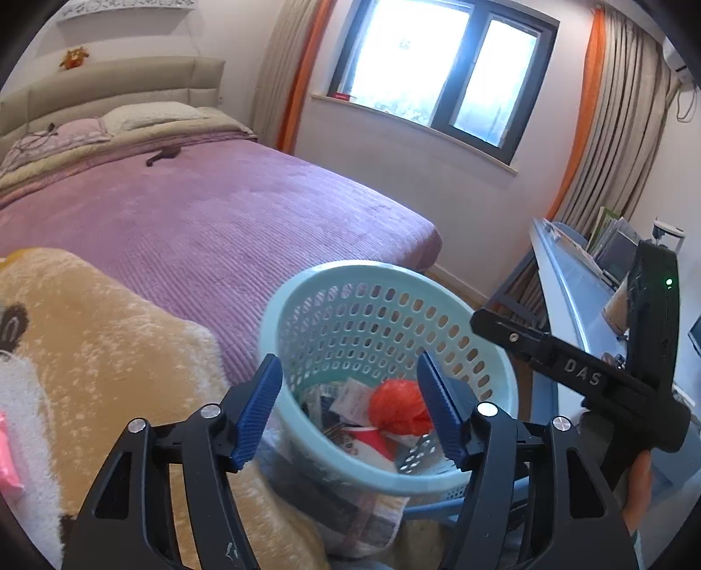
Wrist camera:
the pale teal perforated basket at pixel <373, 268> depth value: 0.32 meters
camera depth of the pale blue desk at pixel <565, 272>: 0.61 meters
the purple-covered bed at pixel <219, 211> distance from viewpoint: 0.65 meters
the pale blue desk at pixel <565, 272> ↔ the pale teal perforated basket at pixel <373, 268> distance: 0.68 meters
